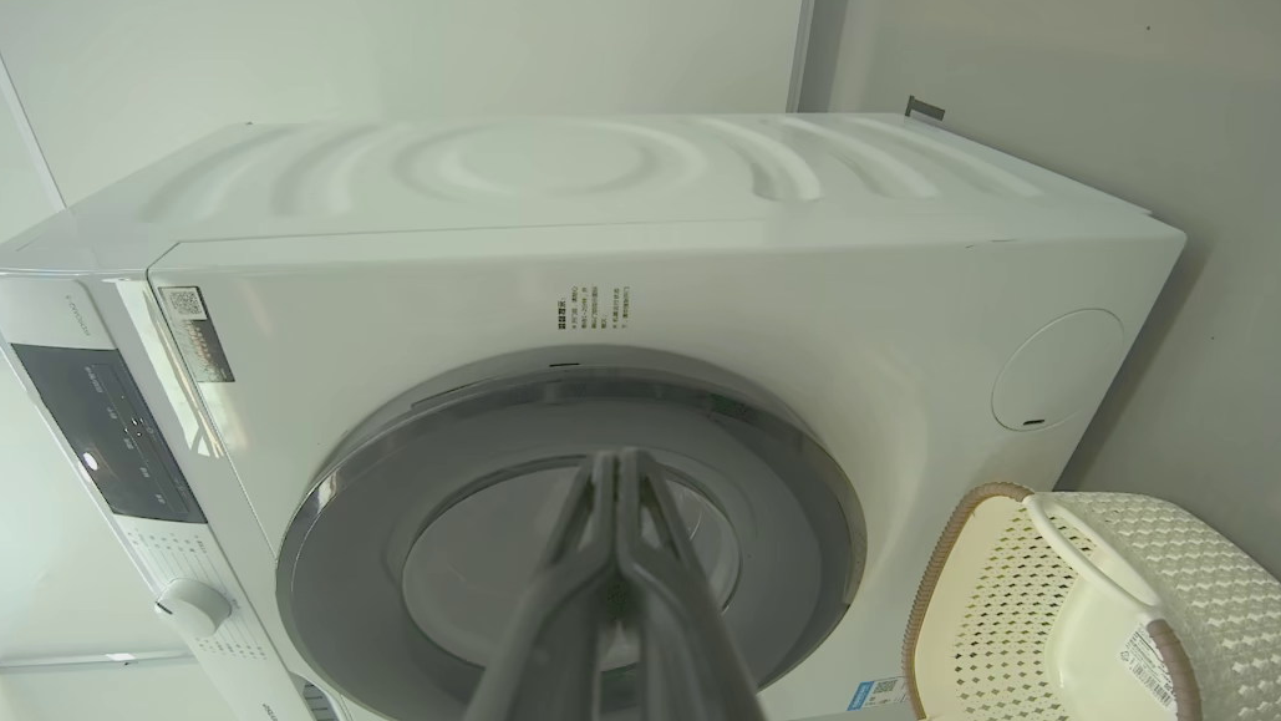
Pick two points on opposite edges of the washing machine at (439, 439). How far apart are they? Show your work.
Physical size ~ 75.8 cm
Edge pixels: (63, 449), (1086, 424)
Size in pixels = sqrt((1086 - 63)**2 + (449 - 424)**2) = 1023 px
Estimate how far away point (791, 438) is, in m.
0.41
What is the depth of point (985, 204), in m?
0.43
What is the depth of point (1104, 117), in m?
0.52
